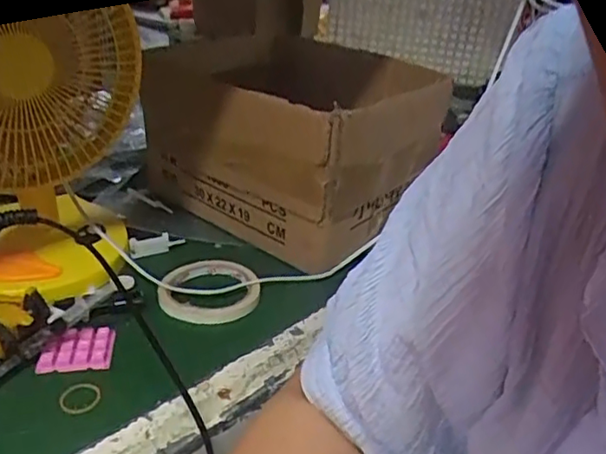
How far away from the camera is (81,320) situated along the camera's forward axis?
547mm

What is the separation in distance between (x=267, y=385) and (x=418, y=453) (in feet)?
0.656

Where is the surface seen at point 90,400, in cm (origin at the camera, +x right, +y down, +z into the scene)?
(-16.8, 13.7, 47.0)

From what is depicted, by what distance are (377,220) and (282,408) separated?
0.342 m

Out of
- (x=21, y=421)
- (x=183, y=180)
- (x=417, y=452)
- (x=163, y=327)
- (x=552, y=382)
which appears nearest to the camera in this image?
(x=552, y=382)

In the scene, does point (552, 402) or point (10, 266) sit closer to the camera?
point (552, 402)

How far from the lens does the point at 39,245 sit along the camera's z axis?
0.624 m

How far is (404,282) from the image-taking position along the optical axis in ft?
0.977

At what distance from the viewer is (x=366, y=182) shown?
2.041 feet

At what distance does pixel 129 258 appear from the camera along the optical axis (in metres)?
0.642

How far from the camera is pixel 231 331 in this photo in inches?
22.75

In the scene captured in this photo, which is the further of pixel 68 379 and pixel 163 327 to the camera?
pixel 163 327

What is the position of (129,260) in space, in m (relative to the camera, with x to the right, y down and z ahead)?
(-0.186, 0.036, 0.638)

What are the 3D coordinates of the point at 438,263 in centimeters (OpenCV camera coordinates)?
(6.1, 1.7, 26.7)

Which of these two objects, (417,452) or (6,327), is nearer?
(417,452)

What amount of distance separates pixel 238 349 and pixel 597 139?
1.409 ft

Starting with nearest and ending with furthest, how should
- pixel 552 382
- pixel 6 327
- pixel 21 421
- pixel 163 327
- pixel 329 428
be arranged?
pixel 552 382
pixel 329 428
pixel 21 421
pixel 6 327
pixel 163 327

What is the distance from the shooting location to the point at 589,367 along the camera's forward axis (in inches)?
8.86

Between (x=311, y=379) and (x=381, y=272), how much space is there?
8.2cm

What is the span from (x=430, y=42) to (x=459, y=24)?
69 mm

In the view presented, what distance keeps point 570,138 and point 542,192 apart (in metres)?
0.023

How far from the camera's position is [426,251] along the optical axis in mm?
280

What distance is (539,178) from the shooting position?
8.94 inches
